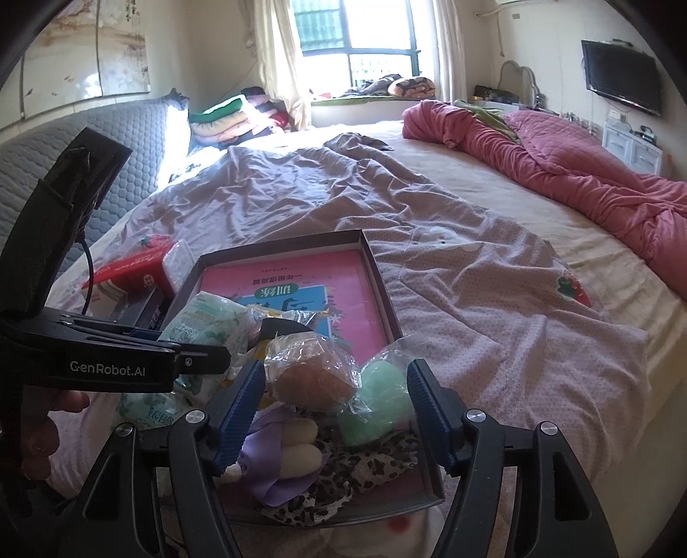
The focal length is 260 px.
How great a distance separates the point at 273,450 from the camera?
0.12 metres

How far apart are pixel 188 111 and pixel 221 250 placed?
1871 mm

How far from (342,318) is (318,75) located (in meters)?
3.63

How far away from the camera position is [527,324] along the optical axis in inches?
8.42

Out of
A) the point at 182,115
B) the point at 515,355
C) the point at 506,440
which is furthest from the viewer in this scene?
the point at 182,115

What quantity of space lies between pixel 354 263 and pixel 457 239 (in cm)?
15.3

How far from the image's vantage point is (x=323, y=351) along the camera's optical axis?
0.14 metres

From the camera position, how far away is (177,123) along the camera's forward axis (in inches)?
48.53

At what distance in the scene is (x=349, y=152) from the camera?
0.68 m

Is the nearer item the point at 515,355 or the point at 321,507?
the point at 321,507

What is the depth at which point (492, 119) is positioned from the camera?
0.73 meters

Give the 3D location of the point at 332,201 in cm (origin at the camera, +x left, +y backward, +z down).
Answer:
(1.0, -41.8, -15.1)

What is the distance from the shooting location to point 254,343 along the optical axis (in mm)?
194

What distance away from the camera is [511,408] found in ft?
0.52

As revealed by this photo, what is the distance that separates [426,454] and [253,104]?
248.1cm

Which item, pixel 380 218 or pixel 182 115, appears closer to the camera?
pixel 380 218

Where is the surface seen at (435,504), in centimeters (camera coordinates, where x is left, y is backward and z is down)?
(-5.2, -10.3, 11.4)

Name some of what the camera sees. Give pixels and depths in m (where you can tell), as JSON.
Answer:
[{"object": "TV", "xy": [622, 77]}, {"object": "box", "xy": [369, 253], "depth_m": 0.298}, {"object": "purple plush", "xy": [275, 468], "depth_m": 0.113}, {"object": "bun", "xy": [311, 375], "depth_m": 0.130}, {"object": "window", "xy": [360, 39]}, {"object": "bagged green ball", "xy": [380, 406], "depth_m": 0.144}]
